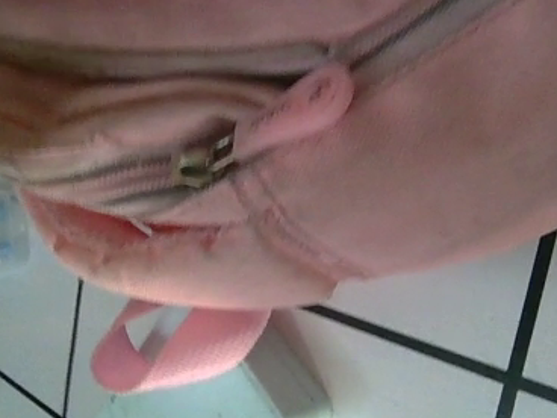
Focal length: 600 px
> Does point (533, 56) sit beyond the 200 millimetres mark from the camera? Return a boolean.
false
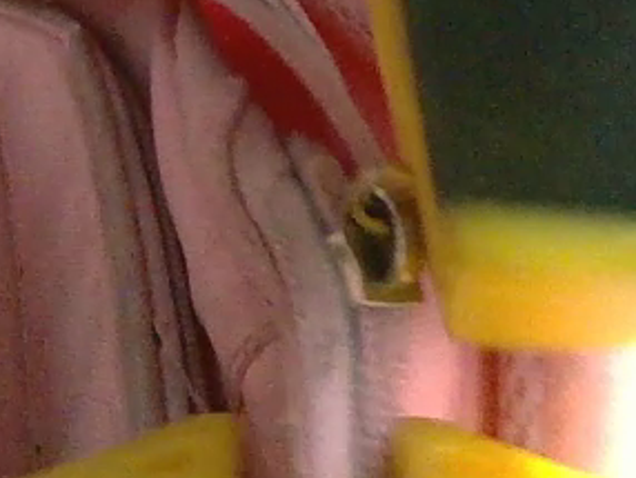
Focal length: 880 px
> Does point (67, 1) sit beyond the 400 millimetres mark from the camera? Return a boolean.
false
